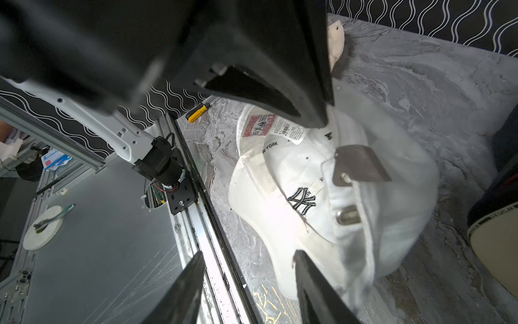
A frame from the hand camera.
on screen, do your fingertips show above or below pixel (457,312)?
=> above
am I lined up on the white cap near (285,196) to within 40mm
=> no
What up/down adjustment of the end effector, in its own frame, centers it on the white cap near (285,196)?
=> down: 76mm
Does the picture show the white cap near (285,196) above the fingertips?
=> yes
